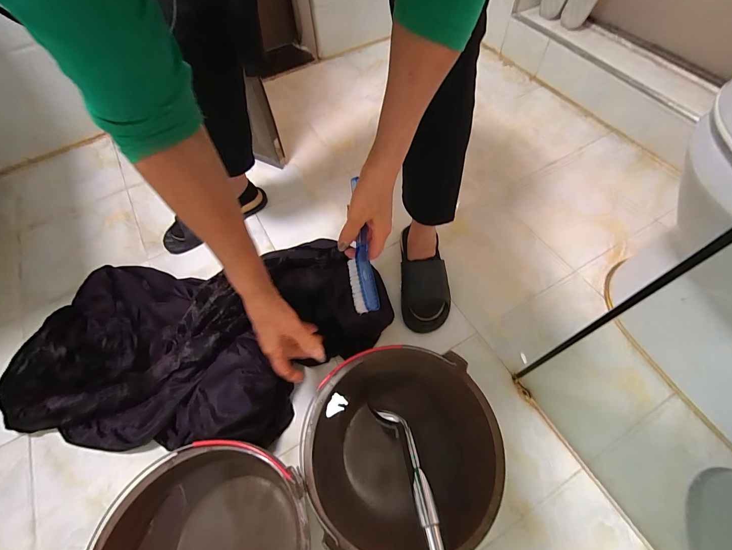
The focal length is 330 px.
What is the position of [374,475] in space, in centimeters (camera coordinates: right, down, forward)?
(1.3, 33.5, 54.7)

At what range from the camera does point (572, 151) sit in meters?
1.010

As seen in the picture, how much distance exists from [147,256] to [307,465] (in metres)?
0.719

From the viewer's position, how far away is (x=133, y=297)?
0.789 meters

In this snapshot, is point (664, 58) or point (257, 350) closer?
point (257, 350)

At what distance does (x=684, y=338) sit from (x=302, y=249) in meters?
0.852

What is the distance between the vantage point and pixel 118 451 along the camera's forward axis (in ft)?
2.075

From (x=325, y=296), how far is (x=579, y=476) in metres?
0.570

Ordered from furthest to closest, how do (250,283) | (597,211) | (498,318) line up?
1. (597,211)
2. (498,318)
3. (250,283)

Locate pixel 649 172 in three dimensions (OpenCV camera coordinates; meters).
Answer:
(0.792, -0.283, 0.924)

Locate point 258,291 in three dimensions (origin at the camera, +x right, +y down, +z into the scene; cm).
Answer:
(-13.8, 2.2, 42.2)

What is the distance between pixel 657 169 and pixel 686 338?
50.3 cm

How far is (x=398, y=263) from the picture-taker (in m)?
0.774

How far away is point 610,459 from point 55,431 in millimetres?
1059

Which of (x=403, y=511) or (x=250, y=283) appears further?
(x=403, y=511)

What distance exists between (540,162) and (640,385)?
690mm

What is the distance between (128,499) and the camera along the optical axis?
43.7 centimetres

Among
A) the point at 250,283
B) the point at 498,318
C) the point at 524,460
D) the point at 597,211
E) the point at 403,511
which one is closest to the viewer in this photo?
the point at 250,283

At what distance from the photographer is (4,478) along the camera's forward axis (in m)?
0.621

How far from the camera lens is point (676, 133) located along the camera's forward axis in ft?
2.973

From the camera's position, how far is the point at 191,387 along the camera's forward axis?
0.579 meters

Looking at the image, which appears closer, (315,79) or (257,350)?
(257,350)

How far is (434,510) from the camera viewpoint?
414mm
